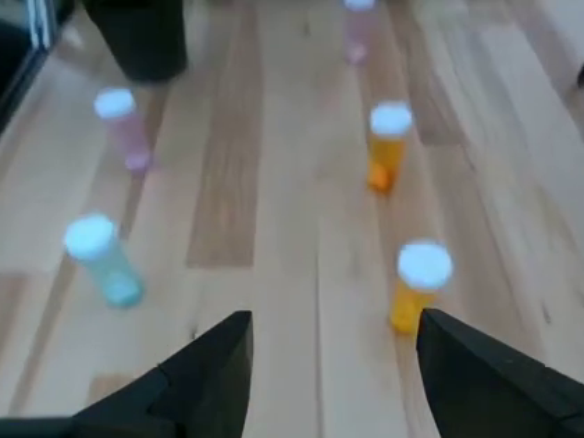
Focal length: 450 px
Question: Judged from the camera's view, is the sentence 'the white cap at (423, 259) is not on the gripper's right' false or true?
Answer: false

Question: Viewed upside down, would the white cap at (423, 259) look lower in the photo than the orange bottle at (390, 116)?
Answer: no

Question: In standard image coordinates, is the x value of the orange bottle at (390, 116) greater than half the image width?
Answer: yes

Question: Say someone nudges the white cap at (423, 259) straight toward the middle of the picture. Would it slide right or left?
Answer: left

